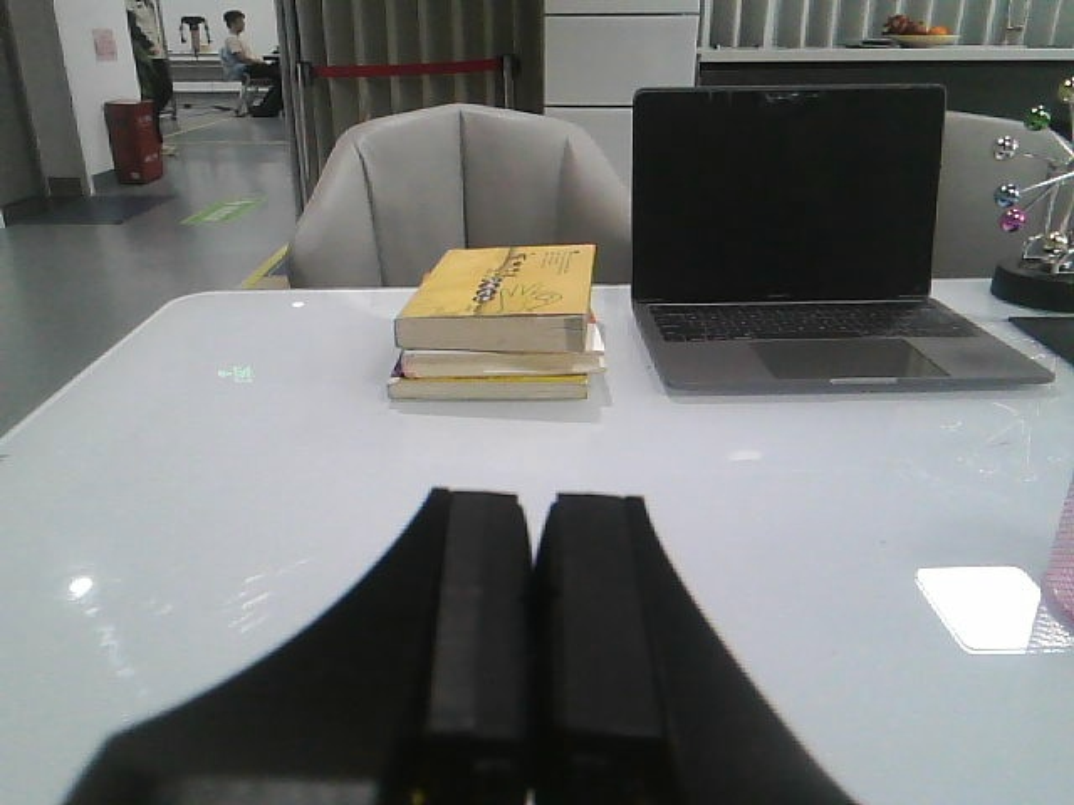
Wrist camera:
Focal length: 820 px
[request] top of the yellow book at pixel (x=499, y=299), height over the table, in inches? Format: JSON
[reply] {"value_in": 2.8}
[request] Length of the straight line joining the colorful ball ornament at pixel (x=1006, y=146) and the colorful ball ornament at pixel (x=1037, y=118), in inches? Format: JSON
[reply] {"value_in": 1.5}
